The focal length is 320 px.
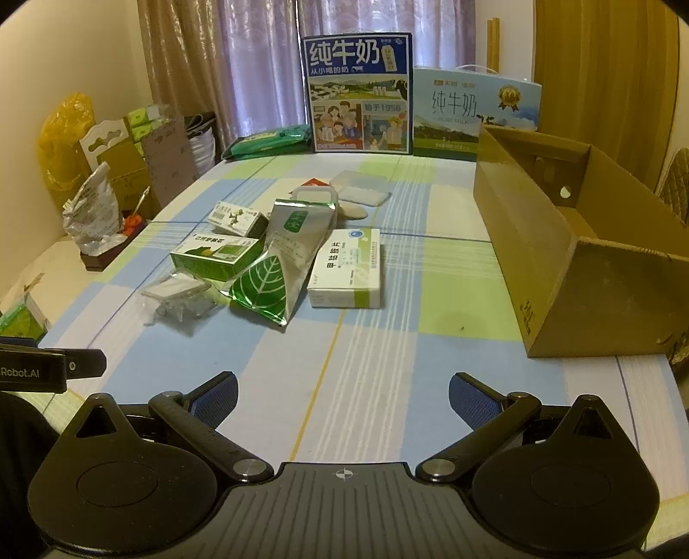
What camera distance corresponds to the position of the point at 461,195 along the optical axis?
505mm

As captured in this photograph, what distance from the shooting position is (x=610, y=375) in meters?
0.23

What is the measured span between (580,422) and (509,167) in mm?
315

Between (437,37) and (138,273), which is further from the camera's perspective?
(437,37)

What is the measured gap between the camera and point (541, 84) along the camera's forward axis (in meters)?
0.54

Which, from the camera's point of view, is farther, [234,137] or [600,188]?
[234,137]

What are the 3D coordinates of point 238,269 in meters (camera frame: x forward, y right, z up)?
(0.359, -0.120, 0.032)

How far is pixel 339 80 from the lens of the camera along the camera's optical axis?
56.0 cm

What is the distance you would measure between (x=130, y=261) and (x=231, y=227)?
19.2 centimetres

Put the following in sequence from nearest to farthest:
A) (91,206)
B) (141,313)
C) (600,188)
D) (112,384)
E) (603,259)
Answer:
1. (603,259)
2. (112,384)
3. (141,313)
4. (600,188)
5. (91,206)

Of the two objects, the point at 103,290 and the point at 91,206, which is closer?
the point at 103,290

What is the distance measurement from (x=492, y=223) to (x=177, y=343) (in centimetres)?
40.9

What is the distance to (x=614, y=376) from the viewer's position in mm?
227

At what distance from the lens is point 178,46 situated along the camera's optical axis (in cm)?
125.4

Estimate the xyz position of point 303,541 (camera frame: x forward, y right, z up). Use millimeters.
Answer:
(39, -6, -37)

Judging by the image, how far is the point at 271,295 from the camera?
0.32 metres

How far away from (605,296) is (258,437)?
0.983ft

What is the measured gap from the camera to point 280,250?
33.4 cm

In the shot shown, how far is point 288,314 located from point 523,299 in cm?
23.3

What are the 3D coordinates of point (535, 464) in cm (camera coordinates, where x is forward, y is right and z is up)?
(5.1, 4.0, -3.5)

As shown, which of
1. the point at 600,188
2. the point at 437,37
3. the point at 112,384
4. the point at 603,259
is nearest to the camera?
the point at 603,259

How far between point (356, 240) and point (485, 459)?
33.6 centimetres

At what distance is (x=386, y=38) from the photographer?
47.7 cm
